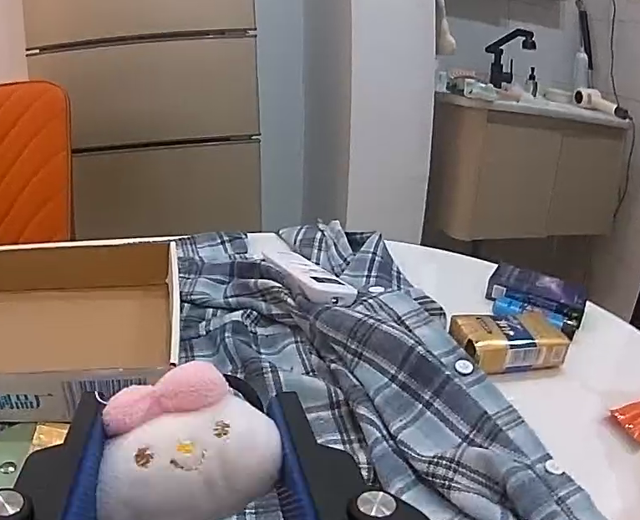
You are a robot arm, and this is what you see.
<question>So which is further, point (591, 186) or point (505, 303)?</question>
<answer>Point (591, 186).</answer>
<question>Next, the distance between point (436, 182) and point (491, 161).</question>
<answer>0.19 m.</answer>
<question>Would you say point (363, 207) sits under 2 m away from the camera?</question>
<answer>Yes.</answer>
